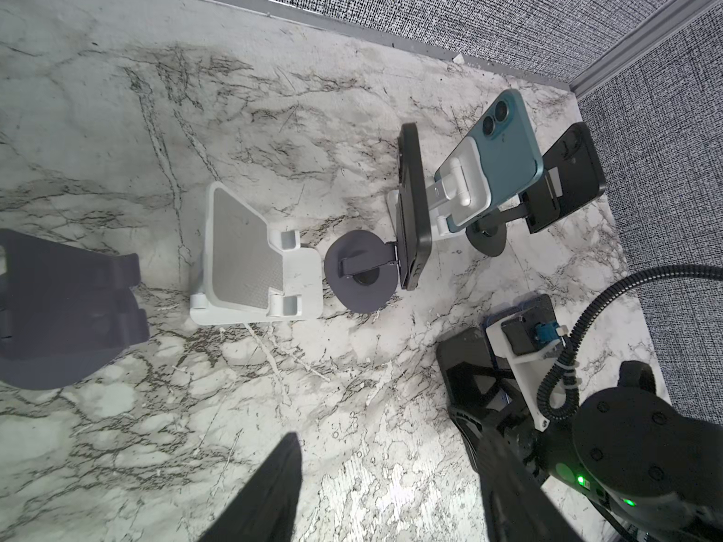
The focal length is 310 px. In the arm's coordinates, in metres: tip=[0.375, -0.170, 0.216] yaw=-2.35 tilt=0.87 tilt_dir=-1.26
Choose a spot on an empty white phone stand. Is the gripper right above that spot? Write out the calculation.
Empty white phone stand: pixel (249, 266)
Going straight down, the gripper lands at: (268, 396)
Error right in the image ≈ -0.034 m
Error up in the image ≈ 0.080 m
Image right, in the arm's axes = (cos(yaw), sin(yaw)) = (cos(-2.35), sin(-2.35)) = (-0.703, -0.711)
Image up, in the arm's axes = (-sin(yaw), cos(yaw)) = (0.711, -0.703)
Move = error right · image right + error up · image up = -0.034 · (-0.703, -0.711) + 0.080 · (0.711, -0.703) = (0.081, -0.032) m
Target = tip + move = (0.375, -0.170) + (0.081, -0.032) = (0.456, -0.202) m
Distance to move = √(0.081² + (-0.032)²) = 0.087 m
Lined up (within 0.02 m)? 0.087 ≥ 0.02, so no
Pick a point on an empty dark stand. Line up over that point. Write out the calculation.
Empty dark stand: pixel (52, 313)
Going straight down, the gripper lands at: (268, 396)
Error right in the image ≈ -0.123 m
Error up in the image ≈ 0.049 m
Image right, in the arm's axes = (cos(yaw), sin(yaw)) = (cos(-2.35), sin(-2.35)) = (-0.703, -0.711)
Image up, in the arm's axes = (-sin(yaw), cos(yaw)) = (0.711, -0.703)
Move = error right · image right + error up · image up = -0.123 · (-0.703, -0.711) + 0.049 · (0.711, -0.703) = (0.121, 0.053) m
Target = tip + move = (0.375, -0.170) + (0.121, 0.053) = (0.496, -0.117) m
Distance to move = √(0.121² + 0.053²) = 0.132 m
Lined up to begin with (within 0.02 m)? 0.132 ≥ 0.02, so no
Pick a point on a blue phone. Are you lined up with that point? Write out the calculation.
Blue phone: pixel (498, 155)
Going straight down, the gripper lands at: (268, 396)
Error right in the image ≈ 0.141 m
Error up in the image ≈ 0.182 m
Image right, in the arm's axes = (cos(yaw), sin(yaw)) = (cos(-2.35), sin(-2.35)) = (-0.703, -0.711)
Image up, in the arm's axes = (-sin(yaw), cos(yaw)) = (0.711, -0.703)
Move = error right · image right + error up · image up = 0.141 · (-0.703, -0.711) + 0.182 · (0.711, -0.703) = (0.030, -0.228) m
Target = tip + move = (0.375, -0.170) + (0.030, -0.228) = (0.405, -0.398) m
Distance to move = √(0.030² + (-0.228)²) = 0.230 m
Lined up (within 0.02 m)? 0.230 ≥ 0.02, so no
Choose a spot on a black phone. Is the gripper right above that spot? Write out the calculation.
Black phone: pixel (411, 208)
Going straight down, the gripper lands at: (268, 396)
Error right in the image ≈ 0.032 m
Error up in the image ≈ 0.096 m
Image right, in the arm's axes = (cos(yaw), sin(yaw)) = (cos(-2.35), sin(-2.35)) = (-0.703, -0.711)
Image up, in the arm's axes = (-sin(yaw), cos(yaw)) = (0.711, -0.703)
Move = error right · image right + error up · image up = 0.032 · (-0.703, -0.711) + 0.096 · (0.711, -0.703) = (0.046, -0.090) m
Target = tip + move = (0.375, -0.170) + (0.046, -0.090) = (0.421, -0.260) m
Distance to move = √(0.046² + (-0.090)²) = 0.101 m
Lined up (within 0.02 m)? 0.101 ≥ 0.02, so no
